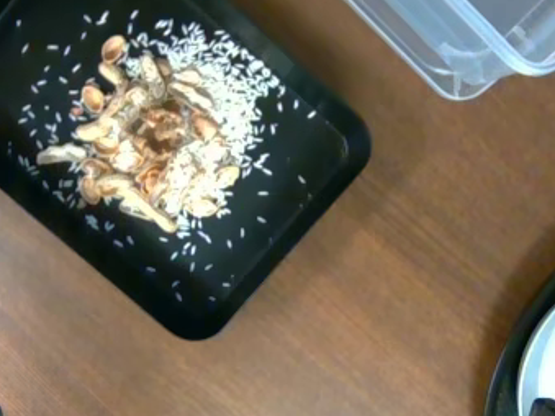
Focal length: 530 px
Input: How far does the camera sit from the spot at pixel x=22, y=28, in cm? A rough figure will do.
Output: Approx. 38 cm.
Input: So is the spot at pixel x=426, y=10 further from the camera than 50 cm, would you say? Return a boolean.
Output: False
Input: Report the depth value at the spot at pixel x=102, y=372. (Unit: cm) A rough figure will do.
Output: Approx. 39 cm.
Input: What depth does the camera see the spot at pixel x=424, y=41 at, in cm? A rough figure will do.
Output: Approx. 37 cm.
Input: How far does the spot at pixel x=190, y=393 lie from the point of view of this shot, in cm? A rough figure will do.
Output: Approx. 39 cm.
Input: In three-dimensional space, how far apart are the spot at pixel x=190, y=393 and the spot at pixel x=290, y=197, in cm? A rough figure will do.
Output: Approx. 16 cm.
